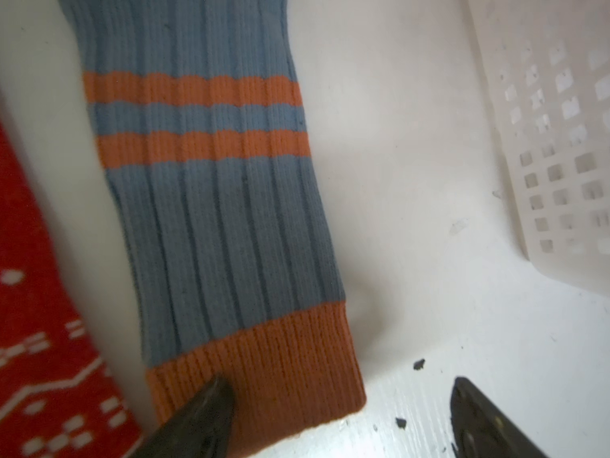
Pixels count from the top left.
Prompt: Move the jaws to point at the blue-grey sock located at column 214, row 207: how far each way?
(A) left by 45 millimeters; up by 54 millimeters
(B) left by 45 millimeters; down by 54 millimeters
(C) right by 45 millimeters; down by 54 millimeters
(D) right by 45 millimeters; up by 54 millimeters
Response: A

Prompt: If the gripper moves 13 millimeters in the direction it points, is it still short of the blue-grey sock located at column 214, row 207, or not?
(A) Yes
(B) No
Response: A

